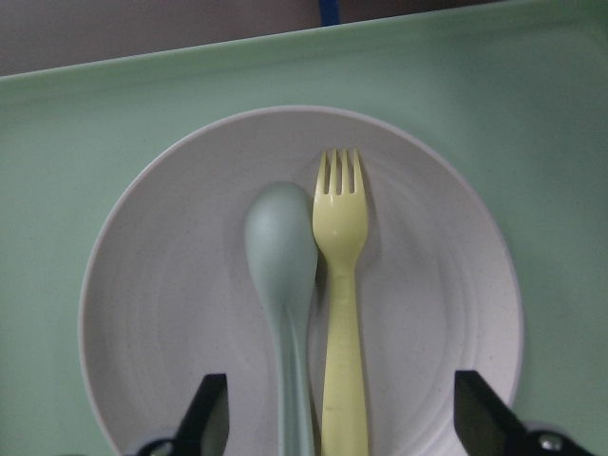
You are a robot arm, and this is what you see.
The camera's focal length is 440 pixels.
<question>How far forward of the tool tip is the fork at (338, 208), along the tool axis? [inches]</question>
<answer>2.2 in</answer>
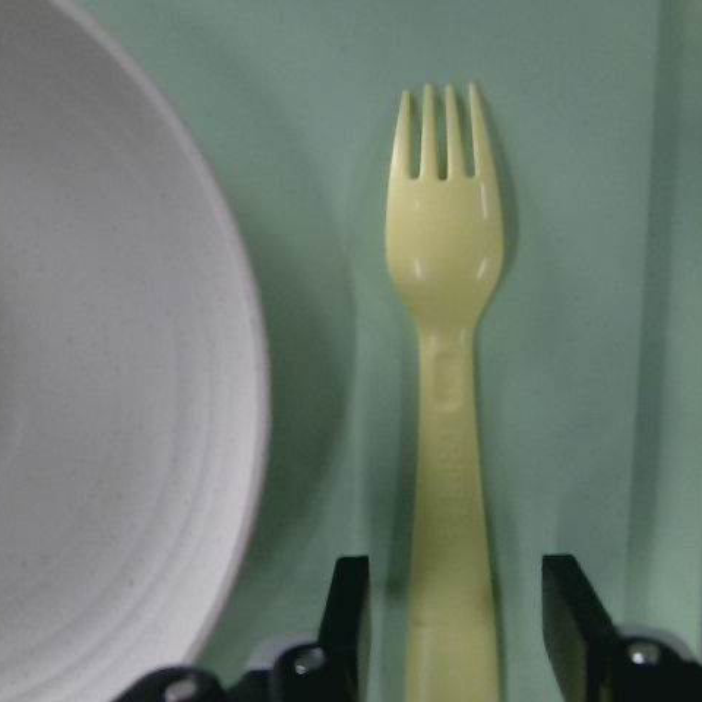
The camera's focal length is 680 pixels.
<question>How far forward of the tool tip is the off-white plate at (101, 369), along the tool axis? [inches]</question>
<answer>0.2 in</answer>
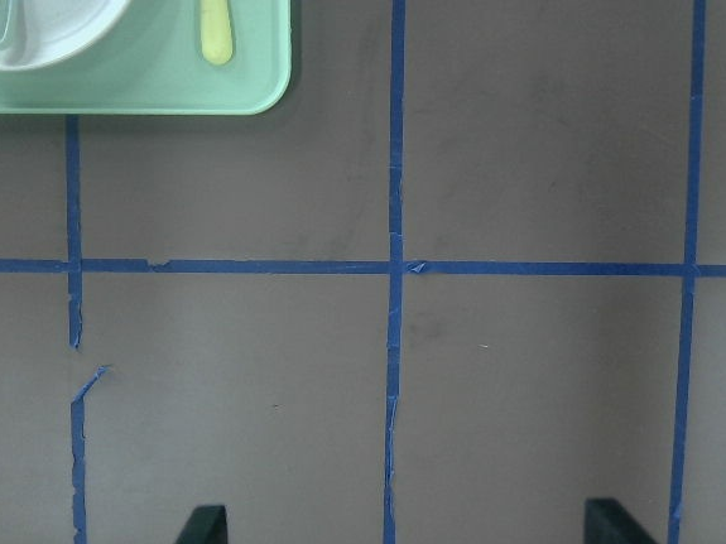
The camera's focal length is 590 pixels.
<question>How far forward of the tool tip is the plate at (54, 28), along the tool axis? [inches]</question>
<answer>11.3 in</answer>
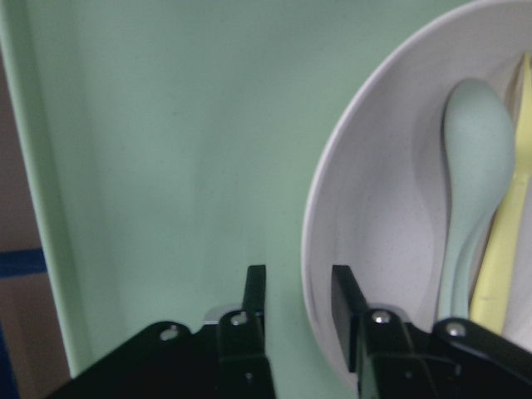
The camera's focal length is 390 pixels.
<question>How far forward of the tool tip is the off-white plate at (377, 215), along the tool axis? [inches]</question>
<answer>1.5 in</answer>
